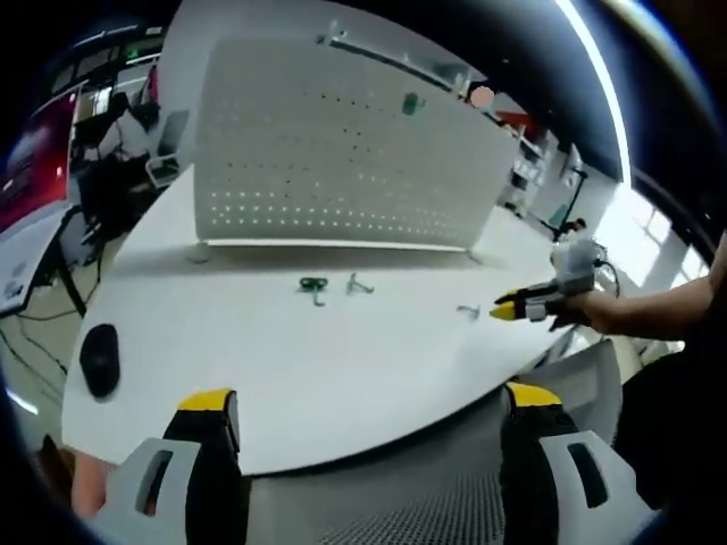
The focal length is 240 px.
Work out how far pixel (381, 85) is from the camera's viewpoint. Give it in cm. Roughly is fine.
About 31 centimeters
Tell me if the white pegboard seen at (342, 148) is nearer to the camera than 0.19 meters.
No
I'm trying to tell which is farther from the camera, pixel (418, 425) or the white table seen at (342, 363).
The white table seen at (342, 363)
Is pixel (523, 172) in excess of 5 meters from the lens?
No
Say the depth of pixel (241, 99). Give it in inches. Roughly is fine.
About 10 inches
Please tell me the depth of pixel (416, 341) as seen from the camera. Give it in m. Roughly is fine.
About 0.34 meters
